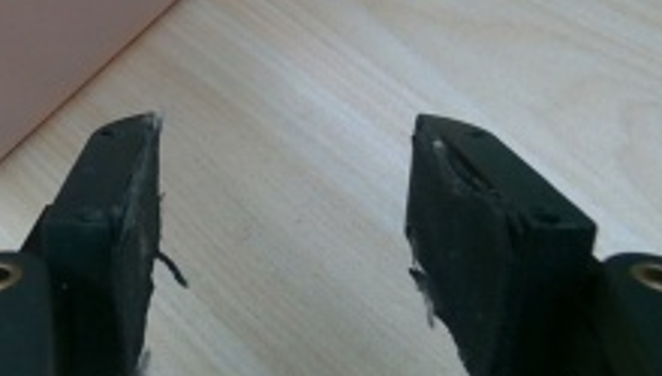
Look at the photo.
- the spot at pixel (633, 166) camera depth (centimeters): 17.6
- real distance the spot at pixel (112, 139) to the spot at pixel (359, 218) (centimeters): 8.6
- camera depth of the spot at pixel (359, 218) (centimeters): 16.7
- closer one (the spot at pixel (290, 344), the spot at pixel (112, 139)): spot at pixel (112, 139)
- estimated depth of the spot at pixel (91, 188) (centimeters): 7.6
- range to the spot at pixel (485, 7) (centimeters): 19.5
- depth at the spot at pixel (651, 127) (centimeters): 18.2
